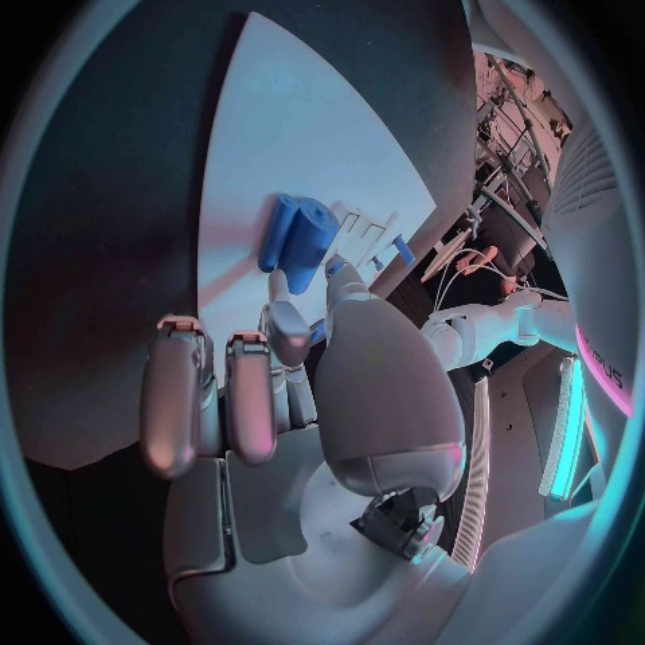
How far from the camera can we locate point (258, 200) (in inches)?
4.01

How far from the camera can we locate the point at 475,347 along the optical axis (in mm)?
315

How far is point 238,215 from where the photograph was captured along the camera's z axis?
10.0cm

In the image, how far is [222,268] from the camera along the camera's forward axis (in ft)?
0.404

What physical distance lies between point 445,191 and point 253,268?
36.8 cm

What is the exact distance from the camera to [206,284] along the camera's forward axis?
0.122 meters

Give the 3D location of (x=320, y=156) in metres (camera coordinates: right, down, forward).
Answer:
(0.002, -0.088, 0.102)

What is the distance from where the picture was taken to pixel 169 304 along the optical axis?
11.2cm

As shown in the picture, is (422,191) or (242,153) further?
(422,191)

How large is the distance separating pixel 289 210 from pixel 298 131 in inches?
1.61

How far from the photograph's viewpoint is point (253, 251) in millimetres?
132

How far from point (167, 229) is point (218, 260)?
4.2 centimetres

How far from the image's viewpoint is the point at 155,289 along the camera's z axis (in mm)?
95

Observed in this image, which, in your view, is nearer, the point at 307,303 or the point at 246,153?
the point at 246,153

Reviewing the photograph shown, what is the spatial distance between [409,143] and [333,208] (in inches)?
3.78

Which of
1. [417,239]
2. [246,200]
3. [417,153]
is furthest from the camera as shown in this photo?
[417,239]

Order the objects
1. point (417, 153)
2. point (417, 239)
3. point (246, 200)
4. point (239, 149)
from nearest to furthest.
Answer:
point (239, 149), point (246, 200), point (417, 153), point (417, 239)

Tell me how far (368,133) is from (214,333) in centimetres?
20.4

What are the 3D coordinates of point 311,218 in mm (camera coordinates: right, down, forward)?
(-4, -55, 112)

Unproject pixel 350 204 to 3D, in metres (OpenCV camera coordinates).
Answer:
(0.031, -0.089, 0.156)

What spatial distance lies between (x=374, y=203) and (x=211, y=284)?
0.567 feet

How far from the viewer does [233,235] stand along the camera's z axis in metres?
0.109
